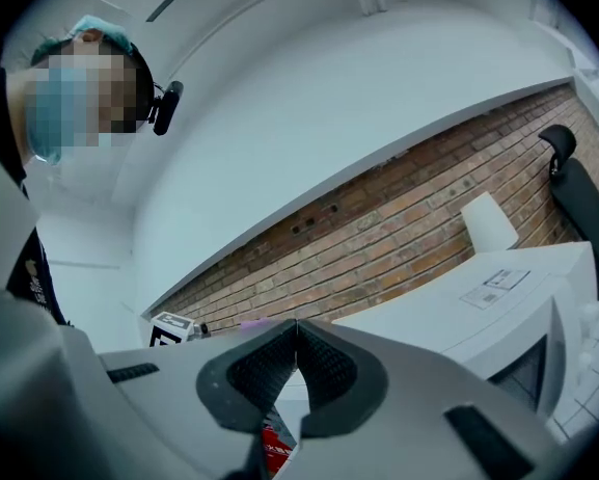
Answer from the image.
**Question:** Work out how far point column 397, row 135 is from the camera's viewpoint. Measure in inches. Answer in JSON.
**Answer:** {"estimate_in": 17.2}

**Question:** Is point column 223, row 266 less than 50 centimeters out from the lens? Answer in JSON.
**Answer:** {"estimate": false}

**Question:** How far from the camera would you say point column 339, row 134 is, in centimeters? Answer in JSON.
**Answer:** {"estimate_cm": 52.6}

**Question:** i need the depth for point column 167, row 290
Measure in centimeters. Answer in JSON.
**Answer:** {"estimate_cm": 96.0}

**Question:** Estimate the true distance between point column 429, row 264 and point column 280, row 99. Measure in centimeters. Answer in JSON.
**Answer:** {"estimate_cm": 105.2}

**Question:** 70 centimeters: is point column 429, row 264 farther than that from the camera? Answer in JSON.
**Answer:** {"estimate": false}

